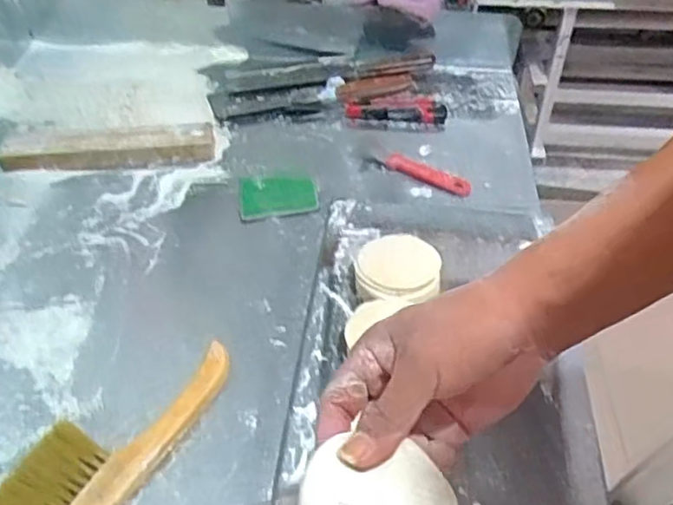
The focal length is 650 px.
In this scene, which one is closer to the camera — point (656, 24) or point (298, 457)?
point (298, 457)

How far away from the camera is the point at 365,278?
67.2 cm

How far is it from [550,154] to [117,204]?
1907mm

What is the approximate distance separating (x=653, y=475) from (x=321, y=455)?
1.037ft

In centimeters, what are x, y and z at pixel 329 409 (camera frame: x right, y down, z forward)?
(-0.4, 9.2, 38.2)

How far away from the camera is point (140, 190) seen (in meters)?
0.84

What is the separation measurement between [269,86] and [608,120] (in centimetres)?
170.1

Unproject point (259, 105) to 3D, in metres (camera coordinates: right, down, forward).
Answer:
(-0.114, -0.218, 0.970)

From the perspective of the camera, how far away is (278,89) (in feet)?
3.27

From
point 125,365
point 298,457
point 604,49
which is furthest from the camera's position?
point 604,49

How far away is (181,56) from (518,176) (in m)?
0.58

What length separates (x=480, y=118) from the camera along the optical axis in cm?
101.6

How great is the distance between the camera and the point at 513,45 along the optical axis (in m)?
1.14

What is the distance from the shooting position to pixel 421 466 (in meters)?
0.36

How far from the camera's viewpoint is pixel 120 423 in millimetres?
604

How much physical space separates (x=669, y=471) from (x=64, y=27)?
41.48 inches

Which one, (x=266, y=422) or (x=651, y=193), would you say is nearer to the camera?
(x=651, y=193)

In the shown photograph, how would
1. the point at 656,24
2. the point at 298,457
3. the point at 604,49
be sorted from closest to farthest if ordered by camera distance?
the point at 298,457, the point at 656,24, the point at 604,49

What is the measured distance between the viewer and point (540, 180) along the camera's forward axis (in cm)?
232.2

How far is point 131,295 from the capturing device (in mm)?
712

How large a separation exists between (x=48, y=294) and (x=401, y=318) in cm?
47.8

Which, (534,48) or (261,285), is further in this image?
(534,48)

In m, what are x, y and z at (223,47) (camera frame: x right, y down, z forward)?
(-0.190, -0.344, 1.094)
